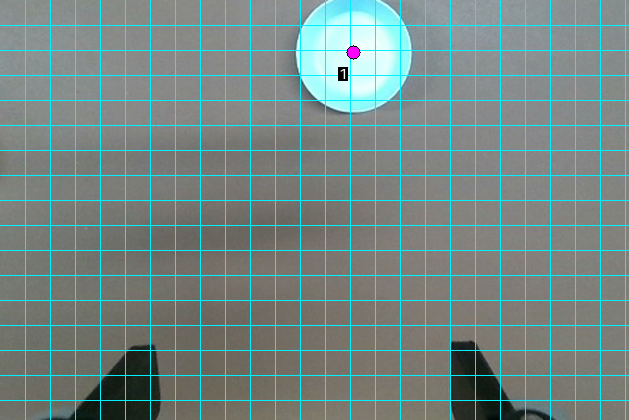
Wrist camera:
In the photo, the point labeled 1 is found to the right of the gripper.
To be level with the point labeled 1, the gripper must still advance 40.5cm.
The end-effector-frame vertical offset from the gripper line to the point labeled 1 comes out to 14.3cm up.
